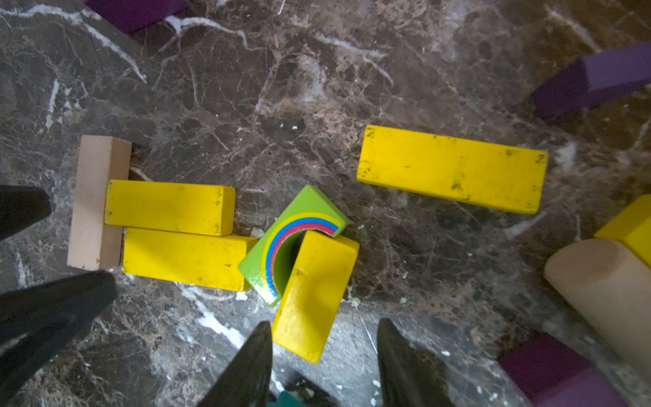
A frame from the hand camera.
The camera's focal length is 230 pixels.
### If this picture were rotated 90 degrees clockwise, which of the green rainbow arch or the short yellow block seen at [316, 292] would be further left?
the short yellow block

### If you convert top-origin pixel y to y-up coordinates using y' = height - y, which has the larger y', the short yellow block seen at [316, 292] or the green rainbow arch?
the green rainbow arch

